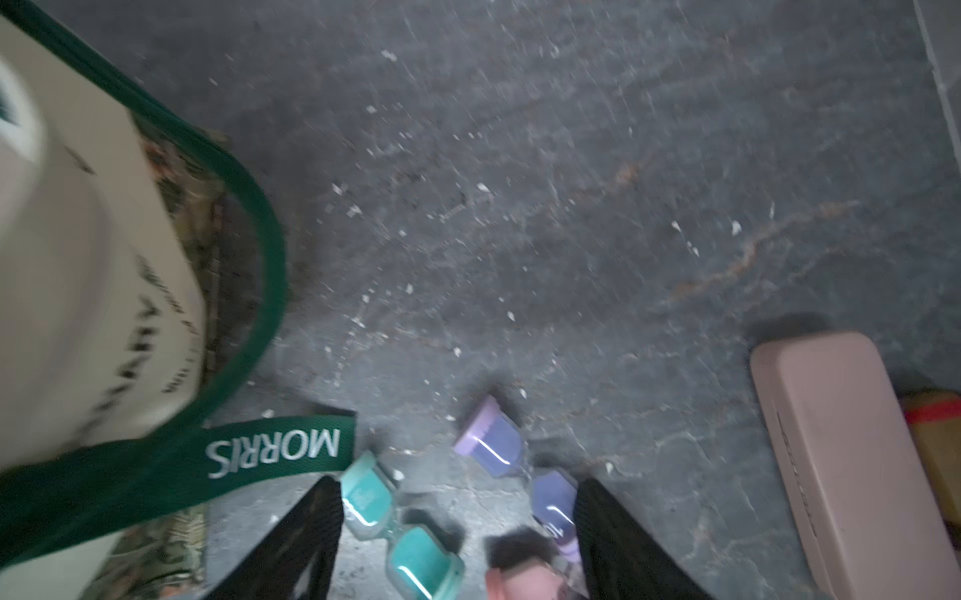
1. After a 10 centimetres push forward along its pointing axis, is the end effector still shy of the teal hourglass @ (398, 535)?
No.
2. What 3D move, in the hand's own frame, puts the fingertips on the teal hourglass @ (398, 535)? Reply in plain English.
The TCP reaches the teal hourglass @ (398, 535) after a tool-frame translation of 5.0 centimetres to the left, 16.6 centimetres down and 8.6 centimetres forward.
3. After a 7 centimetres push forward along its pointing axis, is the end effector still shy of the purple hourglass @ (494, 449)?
Yes.
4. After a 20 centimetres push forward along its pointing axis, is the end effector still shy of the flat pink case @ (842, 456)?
No.
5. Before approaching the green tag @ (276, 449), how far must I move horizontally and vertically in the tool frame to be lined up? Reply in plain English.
Aligning the claw with the green tag @ (276, 449) in the gripper's frame takes 13.0 centimetres to the left and 9.9 centimetres down.
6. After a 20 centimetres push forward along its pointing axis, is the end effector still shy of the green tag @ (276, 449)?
No.
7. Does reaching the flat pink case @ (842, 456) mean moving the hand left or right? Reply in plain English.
With respect to the fingers, the flat pink case @ (842, 456) is located on the right.
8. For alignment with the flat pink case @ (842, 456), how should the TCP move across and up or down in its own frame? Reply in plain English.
The in-plane displacement from the gripper axis to the flat pink case @ (842, 456) amounts to 24.4 centimetres to the right and 9.4 centimetres down.
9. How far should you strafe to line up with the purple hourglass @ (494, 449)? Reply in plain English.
Lining my fingers up with the purple hourglass @ (494, 449) takes a sideways move of 1.8 centimetres to the right.
